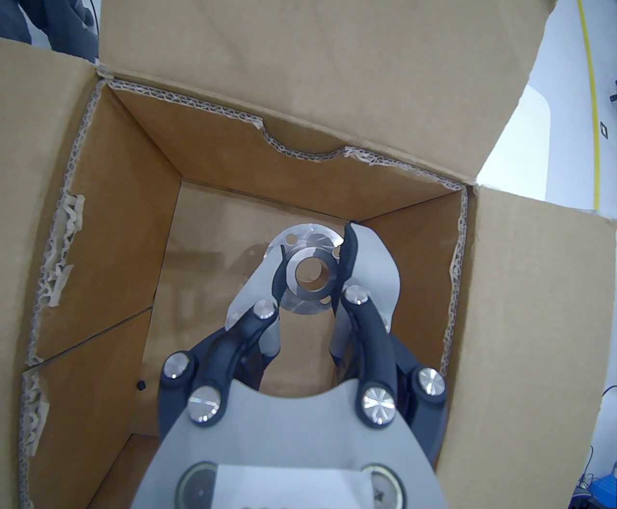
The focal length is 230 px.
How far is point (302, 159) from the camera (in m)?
0.16
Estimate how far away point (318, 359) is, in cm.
27.9
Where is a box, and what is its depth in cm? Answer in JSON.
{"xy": [219, 126], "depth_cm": 13.5}
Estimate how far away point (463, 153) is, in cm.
13.8
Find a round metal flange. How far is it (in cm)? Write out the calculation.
Location: (305, 241)
Endpoints: (292, 311), (308, 223)
Span in the image = sqrt((308 - 292)**2 + (311 - 223)**2) = 89 px
Real span ~ 5.1 cm
Distance from the camera = focal length * real span / span in the image = 230 * 5.1 / 89 = 13.2 cm
